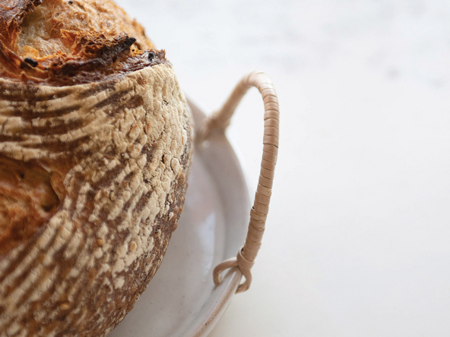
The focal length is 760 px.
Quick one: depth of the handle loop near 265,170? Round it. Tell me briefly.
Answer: The handle loop near 265,170 sits about 30 cm away.
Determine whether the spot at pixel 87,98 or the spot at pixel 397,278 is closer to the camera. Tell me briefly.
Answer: Closer: the spot at pixel 87,98
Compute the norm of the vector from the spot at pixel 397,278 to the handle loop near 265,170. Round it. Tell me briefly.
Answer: approx 11 cm
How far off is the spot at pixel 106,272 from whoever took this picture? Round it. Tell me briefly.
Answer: About 27 cm.
